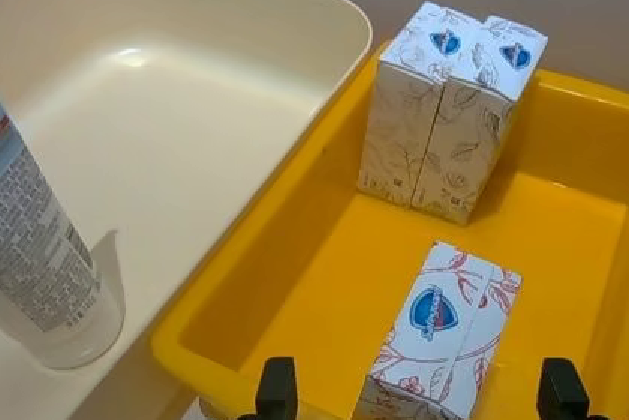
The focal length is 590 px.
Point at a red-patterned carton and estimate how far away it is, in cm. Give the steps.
Position in the image: (426, 378)
Opposite edges: (391, 328), (486, 370)
Size in pixels = √((486 - 391)² + (370 - 328)²) = 104 px
Actual size ≈ 3.3 cm
Distance from the camera = focal length · actual size / size in pixels = 590 · 3.3 / 104 = 18.7 cm
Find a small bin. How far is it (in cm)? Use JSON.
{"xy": [309, 278], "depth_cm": 33.1}
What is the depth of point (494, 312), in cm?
20.3
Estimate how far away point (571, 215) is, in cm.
36.1
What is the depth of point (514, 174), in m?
0.378
